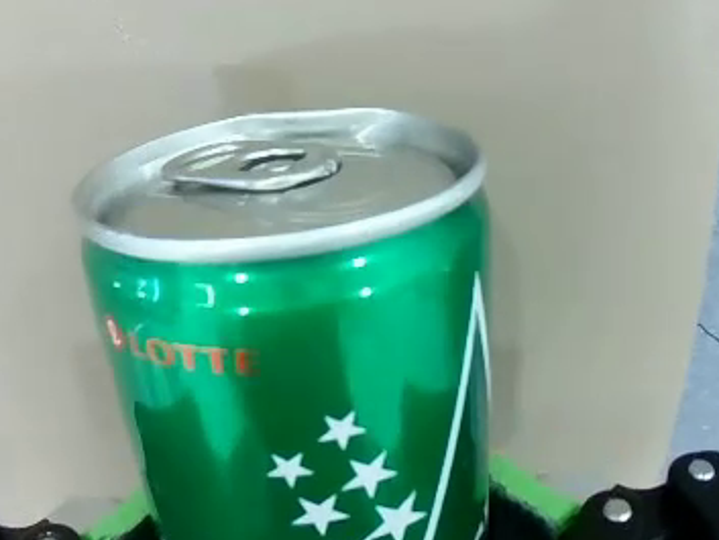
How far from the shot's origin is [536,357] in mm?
161

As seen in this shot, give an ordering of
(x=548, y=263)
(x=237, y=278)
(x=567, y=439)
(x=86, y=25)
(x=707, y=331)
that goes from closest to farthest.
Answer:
1. (x=237, y=278)
2. (x=86, y=25)
3. (x=548, y=263)
4. (x=567, y=439)
5. (x=707, y=331)

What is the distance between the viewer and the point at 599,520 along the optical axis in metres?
0.10

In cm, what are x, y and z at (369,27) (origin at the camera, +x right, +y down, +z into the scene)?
(0.2, -4.3, 12.7)

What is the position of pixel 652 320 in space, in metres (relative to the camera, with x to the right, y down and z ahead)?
(0.066, 0.012, 0.158)

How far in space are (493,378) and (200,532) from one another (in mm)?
85

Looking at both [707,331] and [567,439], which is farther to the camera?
[707,331]

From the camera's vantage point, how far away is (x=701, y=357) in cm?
120.3

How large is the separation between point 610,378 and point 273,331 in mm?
108

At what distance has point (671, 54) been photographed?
129 mm

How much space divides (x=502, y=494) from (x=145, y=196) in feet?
0.25

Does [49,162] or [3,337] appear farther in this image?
[3,337]

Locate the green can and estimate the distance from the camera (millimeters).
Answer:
[300, 410], 87 millimeters

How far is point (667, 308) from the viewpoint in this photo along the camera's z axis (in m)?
0.16

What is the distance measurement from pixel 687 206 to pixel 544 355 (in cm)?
4.5

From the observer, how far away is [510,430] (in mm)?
172

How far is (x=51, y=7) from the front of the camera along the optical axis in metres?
0.12

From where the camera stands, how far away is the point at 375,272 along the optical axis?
0.08 meters
